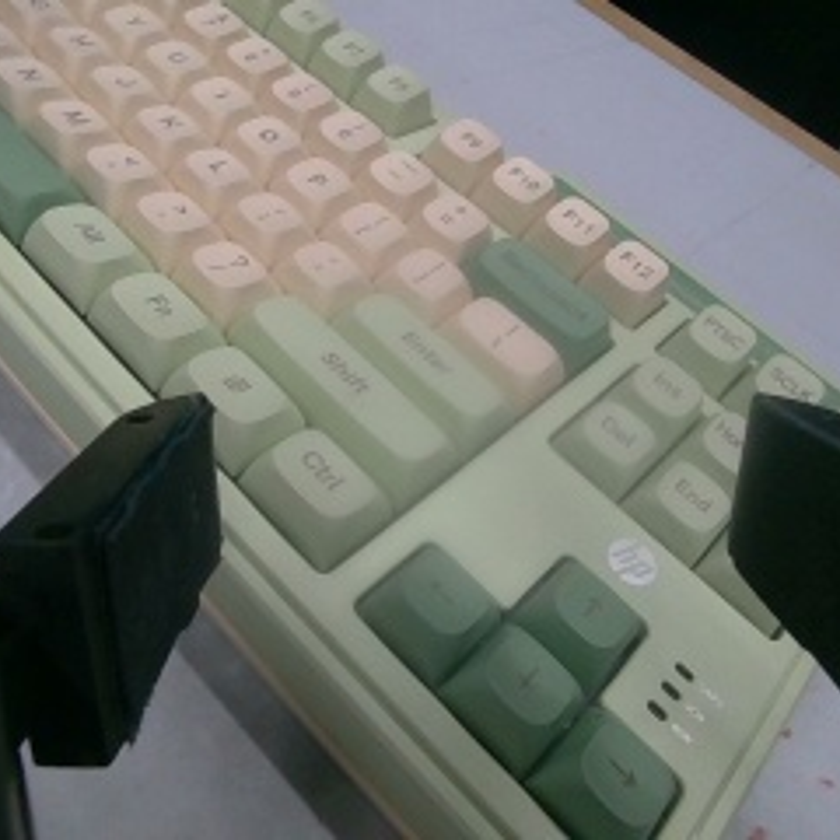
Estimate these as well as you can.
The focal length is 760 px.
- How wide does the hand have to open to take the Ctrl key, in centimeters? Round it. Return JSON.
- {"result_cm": 2}
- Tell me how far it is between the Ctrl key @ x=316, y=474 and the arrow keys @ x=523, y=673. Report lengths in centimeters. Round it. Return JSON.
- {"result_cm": 5}
